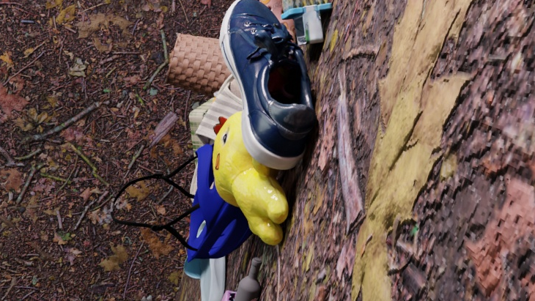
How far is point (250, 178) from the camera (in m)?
0.82
